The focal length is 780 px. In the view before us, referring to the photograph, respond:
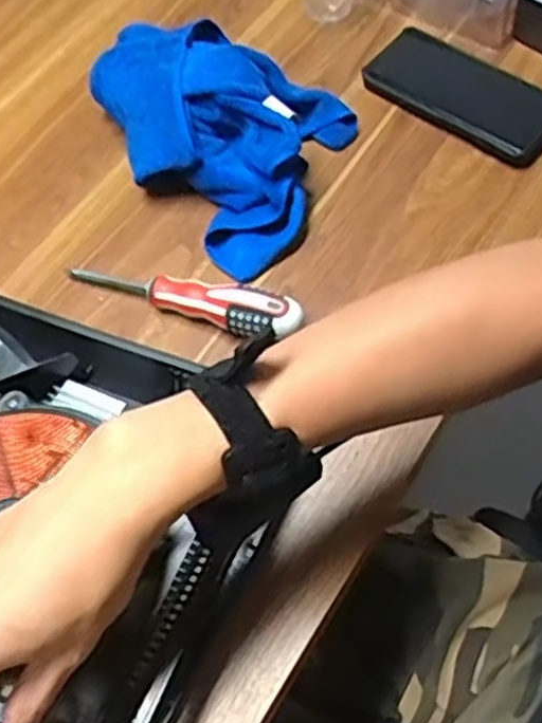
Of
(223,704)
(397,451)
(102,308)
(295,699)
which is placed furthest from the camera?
(295,699)

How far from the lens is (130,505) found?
0.33 meters

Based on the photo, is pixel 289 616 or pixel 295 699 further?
pixel 295 699

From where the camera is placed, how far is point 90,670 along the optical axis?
462mm

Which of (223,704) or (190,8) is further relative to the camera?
(190,8)

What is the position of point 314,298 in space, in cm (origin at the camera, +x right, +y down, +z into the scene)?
(3.4, -4.7, 58.7)

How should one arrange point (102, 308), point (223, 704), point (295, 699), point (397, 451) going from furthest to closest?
point (295, 699) → point (102, 308) → point (397, 451) → point (223, 704)

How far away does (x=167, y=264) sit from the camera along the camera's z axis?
620 mm

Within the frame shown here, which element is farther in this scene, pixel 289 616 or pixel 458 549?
pixel 458 549

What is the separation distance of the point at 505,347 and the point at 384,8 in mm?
508

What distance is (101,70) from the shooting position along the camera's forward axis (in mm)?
650

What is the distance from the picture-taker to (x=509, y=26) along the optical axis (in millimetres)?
710

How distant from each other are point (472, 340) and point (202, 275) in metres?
0.29

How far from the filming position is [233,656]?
48.0 cm

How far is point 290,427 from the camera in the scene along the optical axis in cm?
35.5

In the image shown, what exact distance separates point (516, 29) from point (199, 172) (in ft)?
1.10

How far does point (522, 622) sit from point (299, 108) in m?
0.47

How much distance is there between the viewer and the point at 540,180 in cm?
63.2

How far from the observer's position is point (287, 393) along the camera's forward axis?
0.35m

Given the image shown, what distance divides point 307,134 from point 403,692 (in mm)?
472

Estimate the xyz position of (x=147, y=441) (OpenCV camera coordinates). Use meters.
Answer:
(-0.053, 0.035, 0.351)

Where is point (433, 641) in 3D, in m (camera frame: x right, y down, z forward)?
(0.136, 0.234, 0.630)

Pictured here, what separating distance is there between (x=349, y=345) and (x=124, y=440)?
11.1 cm
